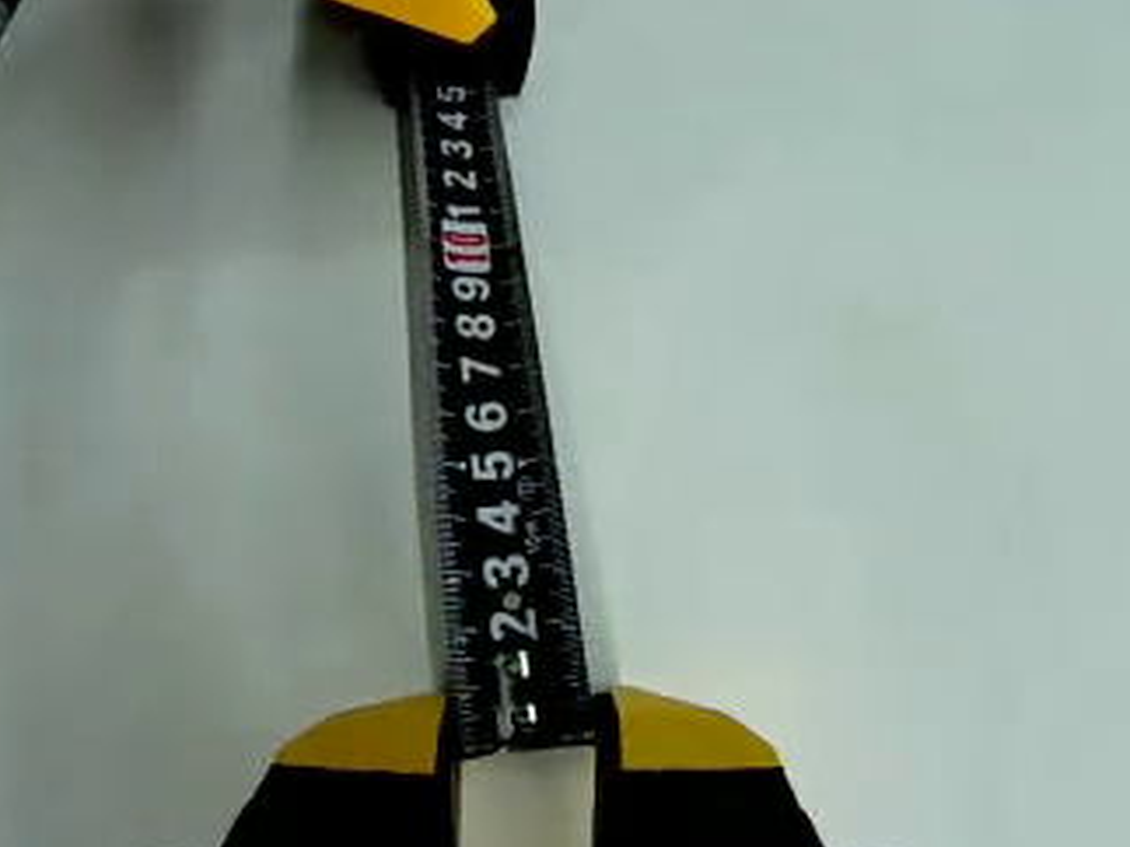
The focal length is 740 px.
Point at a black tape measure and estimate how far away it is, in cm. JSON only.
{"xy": [516, 677], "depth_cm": 10.6}
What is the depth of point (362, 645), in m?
0.13
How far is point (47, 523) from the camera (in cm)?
13.8
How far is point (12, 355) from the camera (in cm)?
15.8
